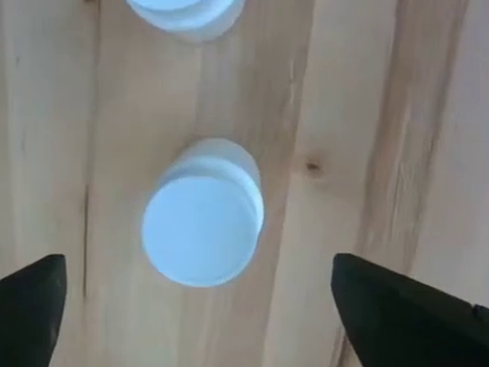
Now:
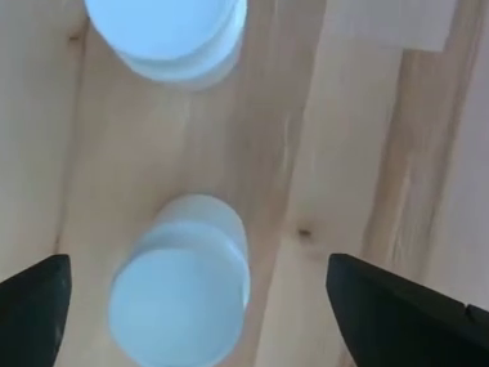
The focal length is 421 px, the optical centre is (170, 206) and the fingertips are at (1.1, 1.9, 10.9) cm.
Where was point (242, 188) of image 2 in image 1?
[253, 130]
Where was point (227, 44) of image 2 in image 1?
out of view
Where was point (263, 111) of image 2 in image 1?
[268, 54]
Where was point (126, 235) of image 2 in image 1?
[149, 179]
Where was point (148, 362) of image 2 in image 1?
[177, 277]
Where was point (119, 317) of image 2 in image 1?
[149, 242]
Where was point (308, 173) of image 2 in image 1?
[313, 111]
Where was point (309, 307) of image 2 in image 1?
[320, 234]
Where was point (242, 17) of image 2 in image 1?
out of view
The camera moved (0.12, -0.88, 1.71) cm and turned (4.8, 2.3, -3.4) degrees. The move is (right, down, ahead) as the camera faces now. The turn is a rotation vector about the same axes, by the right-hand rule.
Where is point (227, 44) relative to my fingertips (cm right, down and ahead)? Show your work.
Same point in image 1: out of view, so can't triangulate
Depth: about 10.6 cm
Right of the camera = (x - centre x) * depth / focal length = (227 - 170) * 10.6 / 421 = 1.4 cm
Down from the camera = (y - centre y) * depth / focal length = (44 - 206) * 10.6 / 421 = -4.1 cm
From the fingertips = (right, down, depth) - fingertips = (1.4, -4.1, 10.6) - (1.1, 1.9, 10.9) = (0.3, -6.0, -0.3) cm
Is that point where the fingertips would close? no
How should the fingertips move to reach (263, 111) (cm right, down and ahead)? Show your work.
Same point in image 1: (268, 54)
Lens distortion: small
With the camera's turn undone = (268, 54) rotated by (-4.8, -2.3, 3.4) degrees = (256, 99)
Shift in y = 99 - 111 = -12 px
Pixels from centre = 99 - 206 = -107 px
Depth = (focal length * move down - pixels from centre * move ahead) / shift = (421 * (-0.88) - (-107) * 1.71) / (-12) = (-370.48 - (-182.97)) / (-12) = -187.51 / (-12) = 15.6 cm
Right of the camera = (x - centre x) * depth / focal length = (263 - 170) * 15.6 / 421 = 3.4 cm
Down from the camera = (y - centre y) * depth / focal length = (111 - 206) * 15.6 / 421 = -3.5 cm
From the fingertips = (right, down, depth) - fingertips = (3.4, -3.5, 15.6) - (1.1, 1.9, 10.9) = (2.3, -5.4, 4.7) cm
Is that point where the fingertips would close? no
